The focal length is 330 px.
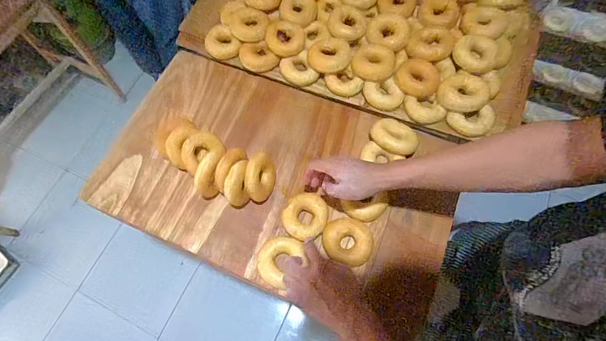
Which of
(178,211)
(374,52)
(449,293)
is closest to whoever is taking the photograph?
(449,293)

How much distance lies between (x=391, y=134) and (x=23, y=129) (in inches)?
71.78

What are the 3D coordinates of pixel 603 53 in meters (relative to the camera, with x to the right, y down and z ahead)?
(0.935, -0.367, 1.087)

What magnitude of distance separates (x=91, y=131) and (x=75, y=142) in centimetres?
9.7

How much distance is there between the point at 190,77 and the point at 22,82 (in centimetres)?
129.5

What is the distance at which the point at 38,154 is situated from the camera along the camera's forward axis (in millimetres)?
1629

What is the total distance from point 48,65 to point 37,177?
1.924ft

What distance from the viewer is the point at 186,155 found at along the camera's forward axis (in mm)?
642

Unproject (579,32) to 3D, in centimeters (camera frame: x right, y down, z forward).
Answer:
(83.9, -42.2, 105.4)

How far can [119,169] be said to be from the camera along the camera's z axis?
27.28 inches

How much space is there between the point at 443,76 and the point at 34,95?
1826mm

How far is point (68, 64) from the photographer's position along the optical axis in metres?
1.550

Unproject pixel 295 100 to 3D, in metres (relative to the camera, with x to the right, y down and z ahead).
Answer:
(-0.019, -0.160, 0.751)

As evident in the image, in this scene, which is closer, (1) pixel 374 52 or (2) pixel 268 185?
(2) pixel 268 185

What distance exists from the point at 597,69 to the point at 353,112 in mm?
941

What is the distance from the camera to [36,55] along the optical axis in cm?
146.8

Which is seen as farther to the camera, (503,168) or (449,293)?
(449,293)

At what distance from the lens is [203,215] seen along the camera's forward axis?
25.57 inches

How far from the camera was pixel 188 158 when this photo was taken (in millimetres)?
644

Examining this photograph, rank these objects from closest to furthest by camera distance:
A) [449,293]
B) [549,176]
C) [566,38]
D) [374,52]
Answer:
[549,176], [449,293], [374,52], [566,38]

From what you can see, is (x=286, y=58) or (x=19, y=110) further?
(x=19, y=110)

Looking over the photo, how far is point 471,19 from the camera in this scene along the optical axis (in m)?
0.786

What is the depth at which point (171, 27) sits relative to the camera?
3.762 ft
